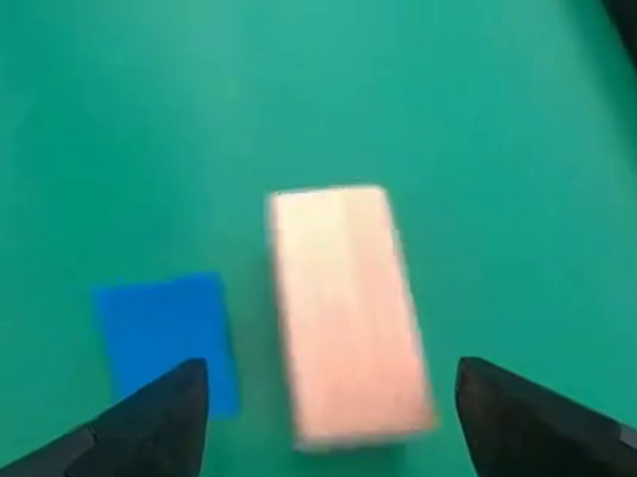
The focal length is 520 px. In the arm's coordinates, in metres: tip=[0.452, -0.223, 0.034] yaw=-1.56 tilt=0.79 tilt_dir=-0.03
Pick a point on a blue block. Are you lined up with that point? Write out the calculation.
Blue block: pixel (162, 319)
Spot straight below the gripper: (329, 379)
Gap right in the picture ~ -0.038 m
Gap up in the picture ~ 0.016 m
Picture right, in the arm's axes = (cos(yaw), sin(yaw)) = (cos(-1.56), sin(-1.56)) = (0.011, -1.000)
Picture up, in the arm's axes = (-sin(yaw), cos(yaw)) = (1.000, 0.011)
Move = gap right * picture right + gap up * picture up = -0.038 * (0.011, -1.000) + 0.016 * (1.000, 0.011) = (0.016, 0.038) m
New position = tip + move = (0.452, -0.223) + (0.016, 0.038) = (0.468, -0.185) m
Distance to move = sqrt(0.016**2 + 0.038**2) = 0.041 m
Lined up (within 0.02 m)? 0.041 >= 0.02, so no
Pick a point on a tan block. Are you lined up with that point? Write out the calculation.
Tan block: pixel (353, 348)
Spot straight below the gripper: (329, 379)
Gap right in the picture ~ 0.005 m
Gap up in the picture ~ 0.007 m
Picture right, in the arm's axes = (cos(yaw), sin(yaw)) = (cos(-1.56), sin(-1.56)) = (0.011, -1.000)
Picture up, in the arm's axes = (-sin(yaw), cos(yaw)) = (1.000, 0.011)
Move = gap right * picture right + gap up * picture up = 0.005 * (0.011, -1.000) + 0.007 * (1.000, 0.011) = (0.007, -0.005) m
New position = tip + move = (0.452, -0.223) + (0.007, -0.005) = (0.459, -0.228) m
Distance to move = sqrt(0.007**2 + (-0.005)**2) = 0.009 m
Lined up (within 0.02 m)? 0.009 < 0.02, so yes
